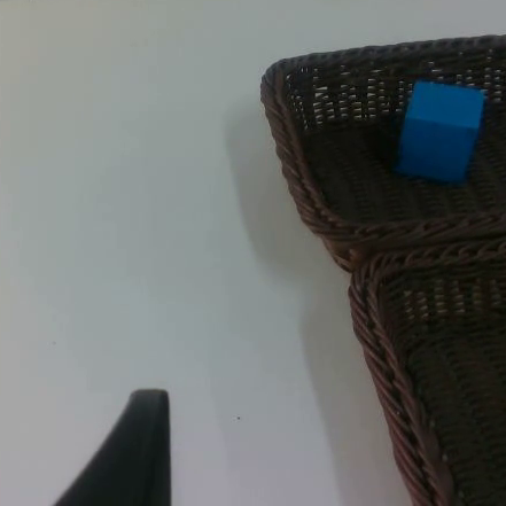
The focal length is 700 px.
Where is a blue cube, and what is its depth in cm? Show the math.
Position in the image: (438, 131)
Endpoints: (432, 179), (449, 85)
Apparent size = √((449 - 432)² + (179 - 85)²) = 96 px
Actual size ≈ 6.8 cm
Depth = focal length × actual size / apparent size = 700 × 6.8 / 96 = 49.6 cm
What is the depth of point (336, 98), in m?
0.55
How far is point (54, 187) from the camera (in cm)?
55.7
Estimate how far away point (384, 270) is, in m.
0.42
